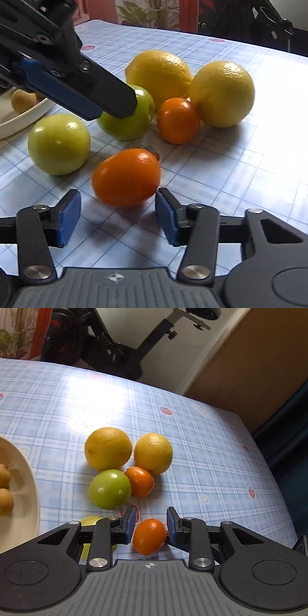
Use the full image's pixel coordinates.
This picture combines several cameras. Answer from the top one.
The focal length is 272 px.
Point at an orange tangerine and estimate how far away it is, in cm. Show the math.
Position in the image: (126, 177)
Endpoints: (94, 192), (159, 166)
Apparent span = sqrt((159 - 94)^2 + (192 - 166)^2) = 70 px
Real span: about 4.3 cm
Depth = focal length * real span / apparent span = 272 * 4.3 / 70 = 16.7 cm
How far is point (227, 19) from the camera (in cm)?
107.8
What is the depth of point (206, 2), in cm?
113.5
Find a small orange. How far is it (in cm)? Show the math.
Position in the image: (178, 121)
Endpoints: (171, 98), (185, 144)
Apparent span = sqrt((185 - 171)^2 + (144 - 98)^2) = 48 px
Real span: about 3.7 cm
Depth = focal length * real span / apparent span = 272 * 3.7 / 48 = 21.0 cm
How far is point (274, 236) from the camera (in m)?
0.070
